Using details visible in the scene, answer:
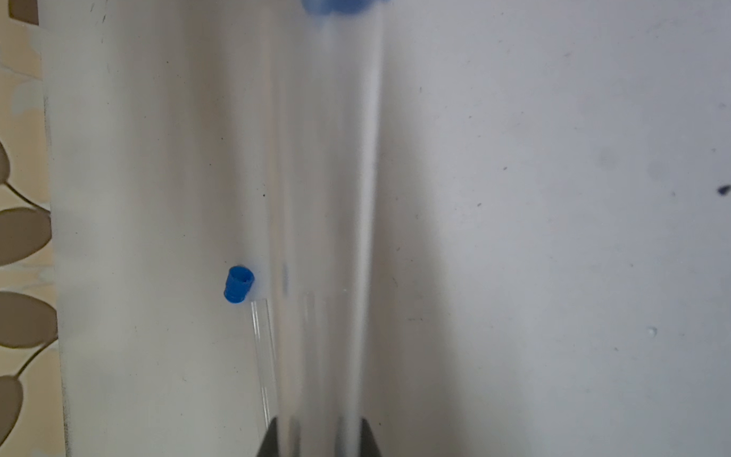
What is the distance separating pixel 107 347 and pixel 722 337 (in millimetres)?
452

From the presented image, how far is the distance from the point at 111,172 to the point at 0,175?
24.1cm

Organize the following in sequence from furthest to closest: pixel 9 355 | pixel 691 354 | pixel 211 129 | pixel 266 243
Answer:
pixel 9 355 → pixel 211 129 → pixel 266 243 → pixel 691 354

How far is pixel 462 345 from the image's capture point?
0.515 feet

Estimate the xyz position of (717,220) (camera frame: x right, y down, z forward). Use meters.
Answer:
(0.102, -0.002, 0.119)

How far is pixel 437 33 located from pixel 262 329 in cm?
18.0

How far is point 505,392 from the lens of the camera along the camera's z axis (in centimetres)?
14.8

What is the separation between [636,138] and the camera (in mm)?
129

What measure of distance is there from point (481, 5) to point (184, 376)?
0.975 ft

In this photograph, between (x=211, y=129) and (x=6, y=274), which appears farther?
(x=6, y=274)

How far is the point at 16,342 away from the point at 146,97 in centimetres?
37.7

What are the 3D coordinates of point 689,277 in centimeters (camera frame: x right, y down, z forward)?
(9.7, 1.4, 12.2)

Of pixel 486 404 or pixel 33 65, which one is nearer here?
pixel 486 404

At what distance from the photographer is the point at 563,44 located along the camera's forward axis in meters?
0.14

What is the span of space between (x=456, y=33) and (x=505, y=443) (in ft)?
0.52

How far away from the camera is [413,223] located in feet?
0.55

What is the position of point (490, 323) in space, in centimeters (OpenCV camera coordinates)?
(4.9, 3.6, 15.1)

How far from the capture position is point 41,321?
43.4 cm

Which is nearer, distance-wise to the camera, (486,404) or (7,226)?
(486,404)

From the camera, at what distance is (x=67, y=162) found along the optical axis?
0.41 m

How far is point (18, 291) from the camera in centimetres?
41.9

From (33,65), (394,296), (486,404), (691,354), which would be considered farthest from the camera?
(33,65)

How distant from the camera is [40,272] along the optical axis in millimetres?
440
